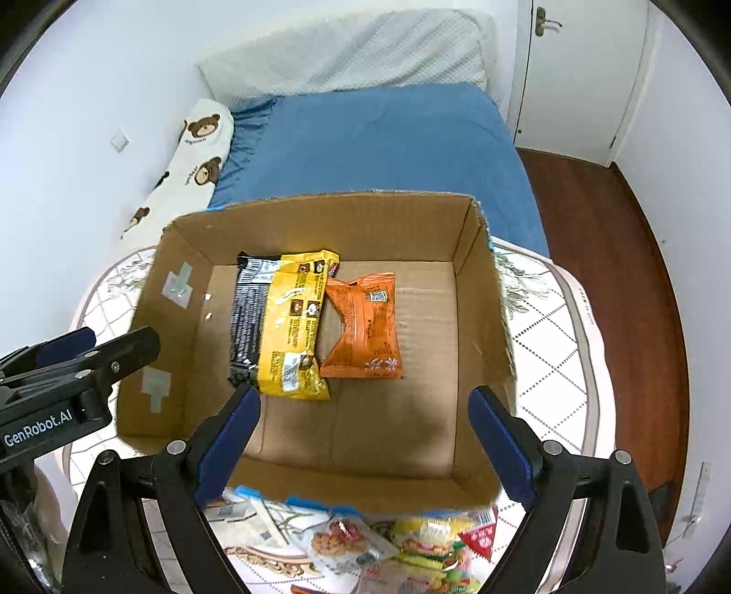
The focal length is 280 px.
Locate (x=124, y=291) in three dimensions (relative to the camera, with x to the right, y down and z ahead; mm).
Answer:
(-400, -30, 345)

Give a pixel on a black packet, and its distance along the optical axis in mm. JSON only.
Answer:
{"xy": [245, 320], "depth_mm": 277}

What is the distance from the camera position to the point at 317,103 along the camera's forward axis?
1088 mm

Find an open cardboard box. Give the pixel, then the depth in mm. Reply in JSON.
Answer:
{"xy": [479, 256], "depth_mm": 227}

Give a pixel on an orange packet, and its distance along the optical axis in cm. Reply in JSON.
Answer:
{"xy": [368, 329], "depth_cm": 26.9}

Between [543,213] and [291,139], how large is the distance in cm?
127.2

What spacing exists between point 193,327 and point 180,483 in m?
0.31

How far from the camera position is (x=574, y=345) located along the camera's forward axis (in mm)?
268

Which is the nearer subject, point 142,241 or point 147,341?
point 147,341

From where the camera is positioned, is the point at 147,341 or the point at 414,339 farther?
the point at 414,339

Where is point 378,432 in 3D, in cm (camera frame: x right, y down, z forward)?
(1.5, 12.0, 25.8)

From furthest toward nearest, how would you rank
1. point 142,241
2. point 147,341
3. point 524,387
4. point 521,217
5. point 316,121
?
point 316,121 → point 142,241 → point 521,217 → point 524,387 → point 147,341

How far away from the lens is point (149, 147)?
2.788 feet

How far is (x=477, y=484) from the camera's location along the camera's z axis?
17.5cm

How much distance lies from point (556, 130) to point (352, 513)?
2033 mm

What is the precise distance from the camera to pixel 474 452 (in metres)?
0.20

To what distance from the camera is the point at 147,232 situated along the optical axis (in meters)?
0.83

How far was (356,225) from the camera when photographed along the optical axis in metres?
0.27

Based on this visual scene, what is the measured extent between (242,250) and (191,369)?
0.16 m

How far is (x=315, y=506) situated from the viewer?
0.476ft

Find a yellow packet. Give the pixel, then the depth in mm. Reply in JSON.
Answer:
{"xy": [295, 324], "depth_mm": 274}
